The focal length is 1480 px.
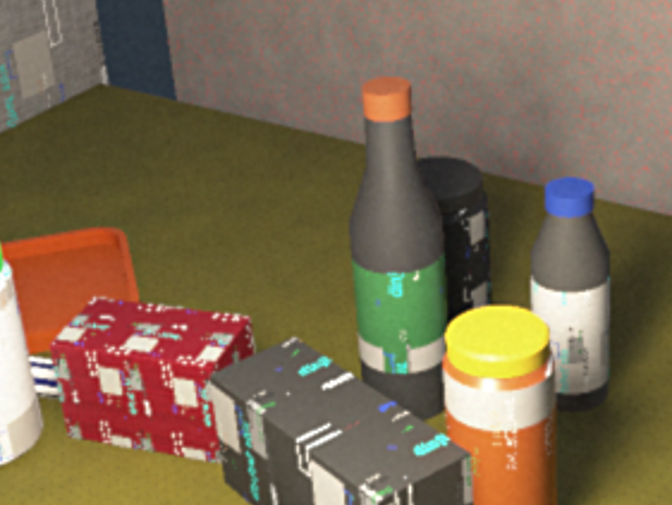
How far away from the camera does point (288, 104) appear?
163.6cm

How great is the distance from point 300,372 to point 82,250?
1.323ft

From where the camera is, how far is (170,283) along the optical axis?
3.937ft

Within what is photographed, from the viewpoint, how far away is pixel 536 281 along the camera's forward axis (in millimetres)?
970

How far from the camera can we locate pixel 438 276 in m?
0.966

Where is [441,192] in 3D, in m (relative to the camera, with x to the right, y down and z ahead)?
(0.073, -0.042, 1.050)

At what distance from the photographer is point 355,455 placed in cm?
83.3

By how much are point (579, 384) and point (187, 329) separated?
0.260 m

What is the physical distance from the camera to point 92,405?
994mm

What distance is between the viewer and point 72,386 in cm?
99.2

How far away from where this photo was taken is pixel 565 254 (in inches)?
37.40

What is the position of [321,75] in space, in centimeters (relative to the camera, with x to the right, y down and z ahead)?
(-1.6, -18.8, 158.7)

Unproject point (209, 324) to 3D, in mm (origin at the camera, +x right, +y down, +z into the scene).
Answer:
(-84, 48, 987)

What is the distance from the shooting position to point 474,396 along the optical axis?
0.814m
